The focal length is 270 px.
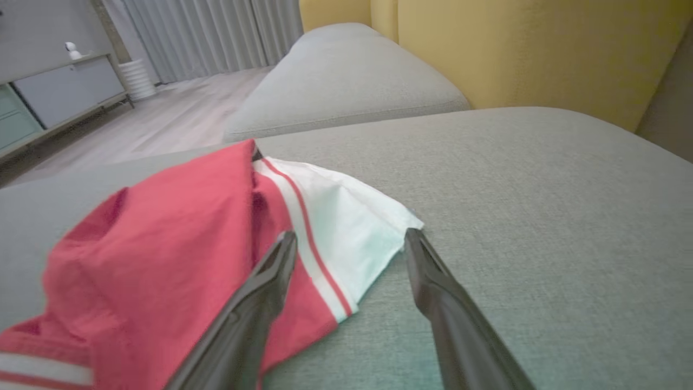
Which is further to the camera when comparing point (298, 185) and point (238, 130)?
point (238, 130)

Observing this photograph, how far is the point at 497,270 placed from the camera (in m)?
0.161

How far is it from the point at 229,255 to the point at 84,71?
2937 millimetres

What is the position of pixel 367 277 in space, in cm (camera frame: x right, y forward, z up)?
(1.3, 16.4, -3.7)

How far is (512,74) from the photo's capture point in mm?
464

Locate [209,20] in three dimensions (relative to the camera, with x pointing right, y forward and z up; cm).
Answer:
(-155.0, 293.2, 221.3)

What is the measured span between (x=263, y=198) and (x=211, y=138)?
1.572m

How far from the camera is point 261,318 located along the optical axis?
7.3cm

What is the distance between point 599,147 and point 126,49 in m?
3.756

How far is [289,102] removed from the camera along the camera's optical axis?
1.916 ft

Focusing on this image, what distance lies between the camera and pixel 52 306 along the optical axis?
0.404 ft

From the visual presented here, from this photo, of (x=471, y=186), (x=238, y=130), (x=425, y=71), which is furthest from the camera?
(x=425, y=71)

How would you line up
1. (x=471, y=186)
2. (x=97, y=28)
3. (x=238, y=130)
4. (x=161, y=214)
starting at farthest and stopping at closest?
1. (x=97, y=28)
2. (x=238, y=130)
3. (x=471, y=186)
4. (x=161, y=214)

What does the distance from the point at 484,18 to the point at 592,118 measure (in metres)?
0.300

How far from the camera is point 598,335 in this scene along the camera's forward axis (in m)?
0.130

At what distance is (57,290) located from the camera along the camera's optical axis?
12.6cm

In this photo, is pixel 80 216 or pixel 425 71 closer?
pixel 80 216

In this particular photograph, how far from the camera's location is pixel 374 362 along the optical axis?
13.3 cm

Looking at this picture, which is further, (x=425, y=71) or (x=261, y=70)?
(x=261, y=70)

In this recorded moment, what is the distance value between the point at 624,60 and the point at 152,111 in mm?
2874

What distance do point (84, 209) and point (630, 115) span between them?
0.872 m

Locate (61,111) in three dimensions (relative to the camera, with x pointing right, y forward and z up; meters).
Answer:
(-2.015, 1.787, 0.745)

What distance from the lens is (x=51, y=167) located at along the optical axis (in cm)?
155.5
